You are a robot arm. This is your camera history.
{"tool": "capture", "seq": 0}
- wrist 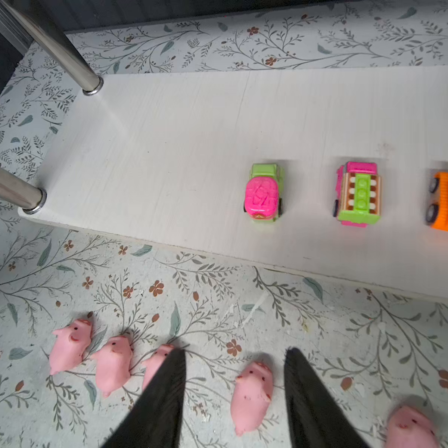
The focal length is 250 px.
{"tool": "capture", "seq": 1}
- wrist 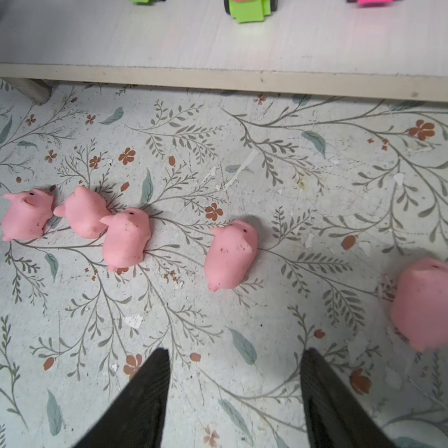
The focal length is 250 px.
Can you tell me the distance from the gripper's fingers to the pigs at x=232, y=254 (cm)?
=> 7.6
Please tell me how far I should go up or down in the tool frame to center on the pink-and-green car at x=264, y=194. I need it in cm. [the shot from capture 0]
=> 1.9 up
